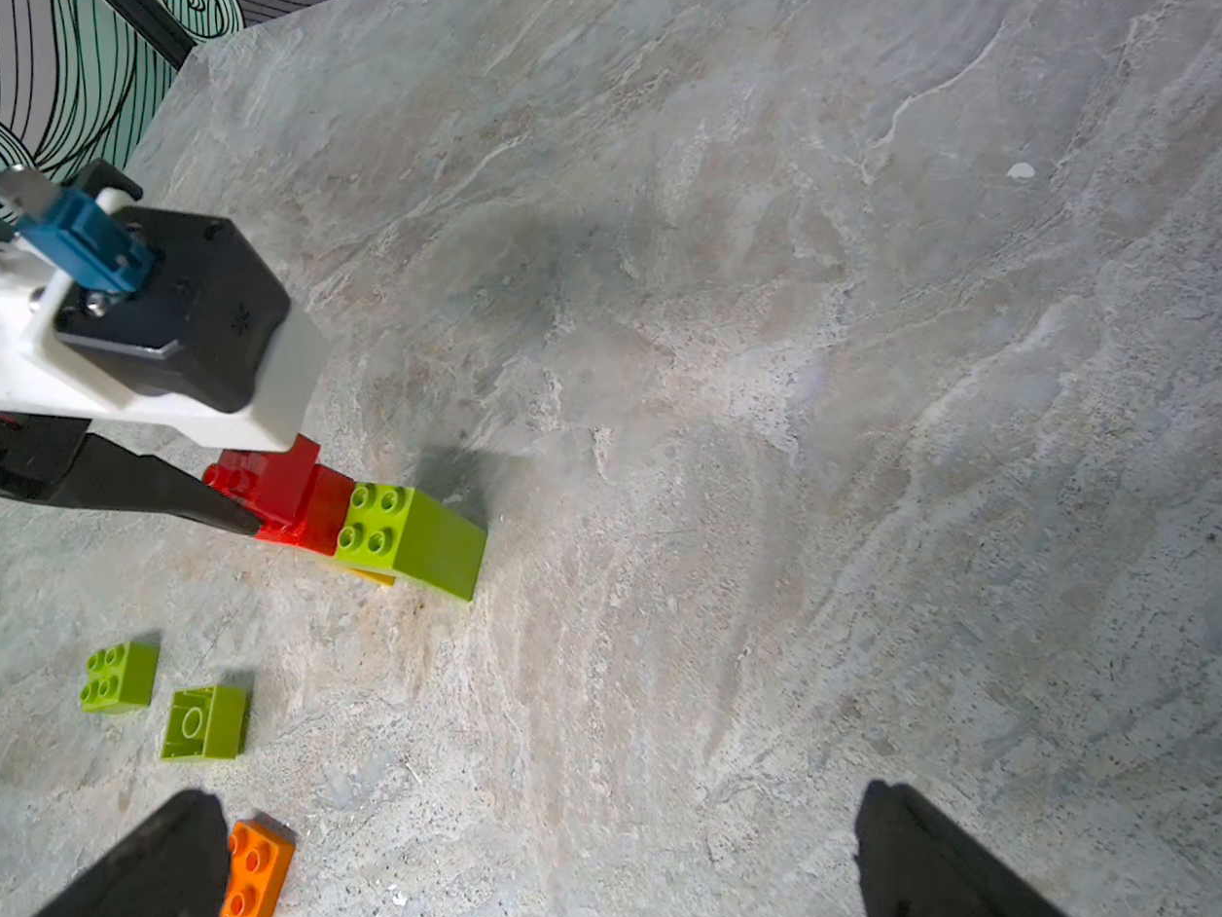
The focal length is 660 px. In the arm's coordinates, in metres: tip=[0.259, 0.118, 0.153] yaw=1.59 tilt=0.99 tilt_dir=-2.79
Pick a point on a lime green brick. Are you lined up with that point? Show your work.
Lime green brick: pixel (415, 538)
Where the gripper would land if it went straight down: (737, 804)
Gap right in the image ≈ -0.107 m
Gap up in the image ≈ 0.089 m
Image right, in the arm's axes = (cos(yaw), sin(yaw)) = (cos(1.59), sin(1.59)) = (-0.019, 1.000)
Image up, in the arm's axes = (-sin(yaw), cos(yaw)) = (-1.000, -0.019)
Move = gap right × image right + gap up × image up = -0.107 × (-0.019, 1.000) + 0.089 × (-1.000, -0.019) = (-0.087, -0.109) m
Target = tip + move = (0.259, 0.118) + (-0.087, -0.109) = (0.172, 0.009) m
Distance to move = √((-0.087)² + (-0.109)²) = 0.139 m
Lined up (within 0.02 m)? 0.139 ≥ 0.02, so no
